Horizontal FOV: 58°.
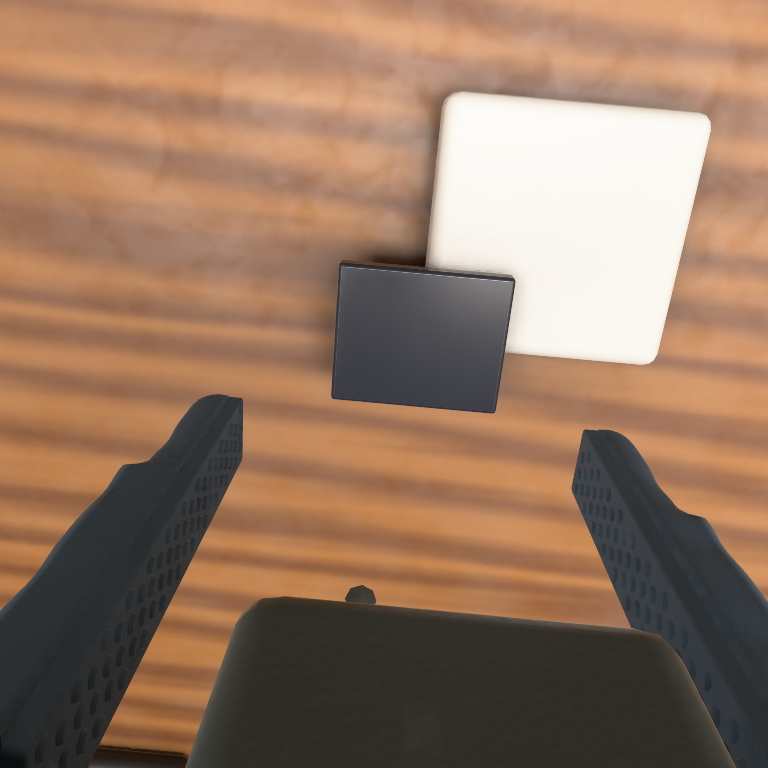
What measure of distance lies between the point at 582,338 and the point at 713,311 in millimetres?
89

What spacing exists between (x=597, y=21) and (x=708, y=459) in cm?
26.1

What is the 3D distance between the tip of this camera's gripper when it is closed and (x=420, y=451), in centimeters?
26.9

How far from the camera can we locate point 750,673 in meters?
0.091

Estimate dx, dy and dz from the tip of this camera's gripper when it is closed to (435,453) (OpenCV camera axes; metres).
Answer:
(0.026, 0.029, 0.267)

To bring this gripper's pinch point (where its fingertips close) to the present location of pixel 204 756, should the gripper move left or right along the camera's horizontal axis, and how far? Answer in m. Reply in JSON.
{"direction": "left", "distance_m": 0.016}

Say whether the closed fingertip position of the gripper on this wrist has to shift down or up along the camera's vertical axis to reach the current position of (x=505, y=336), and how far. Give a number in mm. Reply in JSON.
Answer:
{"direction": "up", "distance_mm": 39}

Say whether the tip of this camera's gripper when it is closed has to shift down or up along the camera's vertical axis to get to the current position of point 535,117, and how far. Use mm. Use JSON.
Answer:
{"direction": "up", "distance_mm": 142}

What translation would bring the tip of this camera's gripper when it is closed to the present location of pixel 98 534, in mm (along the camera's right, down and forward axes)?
(-51, 9, -61)

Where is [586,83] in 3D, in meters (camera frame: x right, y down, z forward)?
(0.104, -0.155, 0.355)

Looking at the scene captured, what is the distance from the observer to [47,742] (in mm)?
75

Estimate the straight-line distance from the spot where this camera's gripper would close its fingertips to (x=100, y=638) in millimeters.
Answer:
91

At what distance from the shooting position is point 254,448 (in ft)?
1.438

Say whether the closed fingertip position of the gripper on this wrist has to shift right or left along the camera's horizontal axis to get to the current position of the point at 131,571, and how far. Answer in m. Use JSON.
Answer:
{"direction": "left", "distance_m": 0.043}

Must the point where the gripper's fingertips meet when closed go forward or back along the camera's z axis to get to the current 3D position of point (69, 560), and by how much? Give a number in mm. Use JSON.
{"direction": "back", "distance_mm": 67}

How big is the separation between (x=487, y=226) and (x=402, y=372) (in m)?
0.087

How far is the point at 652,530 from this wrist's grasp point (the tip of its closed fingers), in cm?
6.2

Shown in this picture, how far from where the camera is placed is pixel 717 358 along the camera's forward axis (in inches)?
15.95

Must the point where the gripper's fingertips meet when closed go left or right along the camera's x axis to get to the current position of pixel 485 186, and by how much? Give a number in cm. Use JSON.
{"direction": "right", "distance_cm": 4.4}

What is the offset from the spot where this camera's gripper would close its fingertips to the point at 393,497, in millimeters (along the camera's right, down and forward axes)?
(0, 59, 279)
